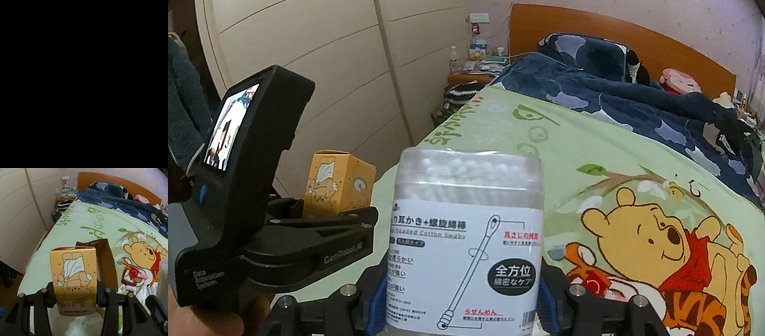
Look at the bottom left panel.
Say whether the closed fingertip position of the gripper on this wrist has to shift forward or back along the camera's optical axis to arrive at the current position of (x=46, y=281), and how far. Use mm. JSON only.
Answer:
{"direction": "forward", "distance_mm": 259}

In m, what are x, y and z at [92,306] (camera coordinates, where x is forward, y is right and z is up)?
(0.078, 0.011, -0.064)

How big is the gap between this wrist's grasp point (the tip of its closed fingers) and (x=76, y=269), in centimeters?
5.6

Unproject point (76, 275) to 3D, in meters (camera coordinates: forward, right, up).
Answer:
(0.076, -0.007, -0.024)

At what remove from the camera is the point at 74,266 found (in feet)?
0.254

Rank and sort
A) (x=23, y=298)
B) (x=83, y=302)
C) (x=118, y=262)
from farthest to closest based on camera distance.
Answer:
(x=118, y=262) → (x=83, y=302) → (x=23, y=298)

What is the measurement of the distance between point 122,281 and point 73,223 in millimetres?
528

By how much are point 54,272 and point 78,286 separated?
28mm

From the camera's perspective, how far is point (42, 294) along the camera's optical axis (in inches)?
2.50

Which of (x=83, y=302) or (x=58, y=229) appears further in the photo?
(x=58, y=229)

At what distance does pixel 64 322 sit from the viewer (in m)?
0.277

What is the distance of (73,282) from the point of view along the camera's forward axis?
0.075 meters

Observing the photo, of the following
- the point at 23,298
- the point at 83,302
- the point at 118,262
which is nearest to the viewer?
the point at 23,298

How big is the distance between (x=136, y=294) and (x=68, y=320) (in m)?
0.402

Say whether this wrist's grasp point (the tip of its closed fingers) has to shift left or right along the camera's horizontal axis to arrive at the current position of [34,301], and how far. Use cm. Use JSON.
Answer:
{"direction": "left", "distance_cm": 3.3}

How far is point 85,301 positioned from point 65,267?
44 mm

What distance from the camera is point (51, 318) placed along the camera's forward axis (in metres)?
0.281

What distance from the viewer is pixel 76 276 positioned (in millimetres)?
76

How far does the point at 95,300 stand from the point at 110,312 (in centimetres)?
3.1

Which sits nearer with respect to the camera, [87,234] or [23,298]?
[23,298]

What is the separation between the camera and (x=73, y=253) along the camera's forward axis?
78mm

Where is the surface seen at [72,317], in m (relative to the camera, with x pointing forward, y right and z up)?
(0.295, -0.048, -0.325)

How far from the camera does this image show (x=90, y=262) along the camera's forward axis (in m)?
0.080

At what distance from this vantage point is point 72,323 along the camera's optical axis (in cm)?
27.7

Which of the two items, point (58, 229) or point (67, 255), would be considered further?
point (58, 229)

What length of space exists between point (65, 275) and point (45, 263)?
1.415 ft

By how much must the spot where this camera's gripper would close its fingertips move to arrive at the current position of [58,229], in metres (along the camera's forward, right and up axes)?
(0.446, -0.188, 0.212)
